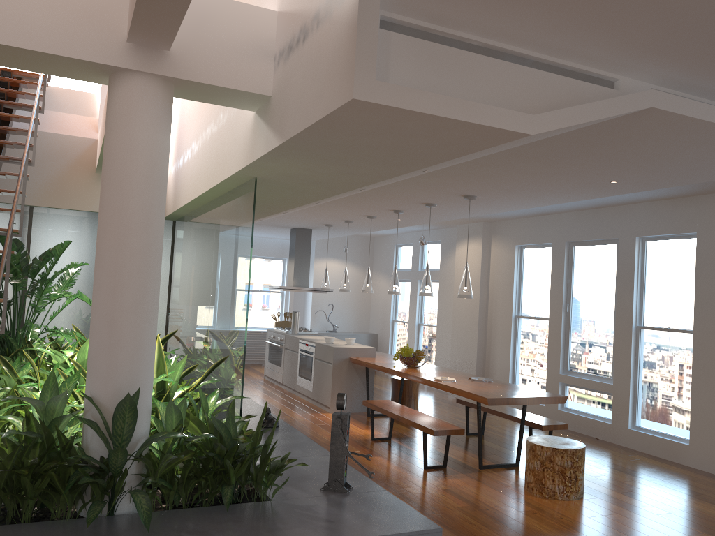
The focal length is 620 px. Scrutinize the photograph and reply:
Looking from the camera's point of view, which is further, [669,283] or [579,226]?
[579,226]

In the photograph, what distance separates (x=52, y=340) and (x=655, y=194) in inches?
243

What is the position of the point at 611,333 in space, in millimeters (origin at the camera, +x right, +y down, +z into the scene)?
(2961, 770, 7223)

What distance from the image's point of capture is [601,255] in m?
7.44

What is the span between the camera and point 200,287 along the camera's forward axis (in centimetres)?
567

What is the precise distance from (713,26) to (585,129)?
0.99 metres

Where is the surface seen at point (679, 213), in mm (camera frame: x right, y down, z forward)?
(3340, -562, 6433)

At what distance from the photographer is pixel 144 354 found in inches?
124

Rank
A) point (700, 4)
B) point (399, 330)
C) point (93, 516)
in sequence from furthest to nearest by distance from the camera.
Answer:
point (399, 330) > point (93, 516) > point (700, 4)

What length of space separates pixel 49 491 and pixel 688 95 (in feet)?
12.5

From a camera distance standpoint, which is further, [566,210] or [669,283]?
[566,210]

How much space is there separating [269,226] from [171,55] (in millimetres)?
6882

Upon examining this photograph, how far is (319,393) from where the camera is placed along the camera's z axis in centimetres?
812

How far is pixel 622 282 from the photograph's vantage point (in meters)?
7.03

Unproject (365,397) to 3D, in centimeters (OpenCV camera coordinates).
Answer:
(10, 167, 797)

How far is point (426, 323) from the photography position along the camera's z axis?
434 inches

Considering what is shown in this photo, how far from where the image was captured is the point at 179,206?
6148mm

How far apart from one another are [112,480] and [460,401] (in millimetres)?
4693

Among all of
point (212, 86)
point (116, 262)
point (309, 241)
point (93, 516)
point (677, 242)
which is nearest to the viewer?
point (93, 516)

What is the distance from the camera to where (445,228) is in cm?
1045

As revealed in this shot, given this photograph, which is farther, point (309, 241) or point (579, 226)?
point (309, 241)

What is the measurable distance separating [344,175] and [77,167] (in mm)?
4280

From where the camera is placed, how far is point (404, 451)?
6065 mm
